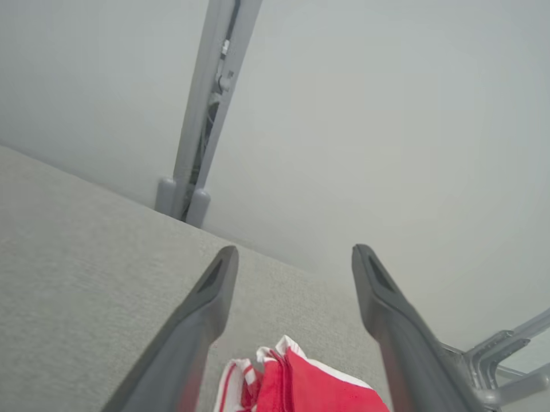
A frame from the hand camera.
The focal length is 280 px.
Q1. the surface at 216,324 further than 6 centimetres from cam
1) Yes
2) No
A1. 1)

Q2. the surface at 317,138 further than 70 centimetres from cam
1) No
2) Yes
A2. 1)

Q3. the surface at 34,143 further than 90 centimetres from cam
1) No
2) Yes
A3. 1)

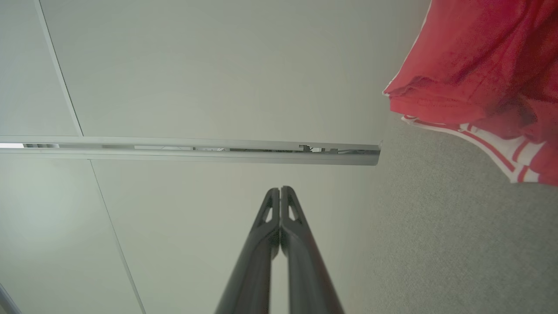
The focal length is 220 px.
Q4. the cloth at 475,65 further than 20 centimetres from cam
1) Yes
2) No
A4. 2)

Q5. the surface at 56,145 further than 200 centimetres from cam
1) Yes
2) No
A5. 2)

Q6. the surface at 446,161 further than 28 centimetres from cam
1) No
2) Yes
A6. 1)

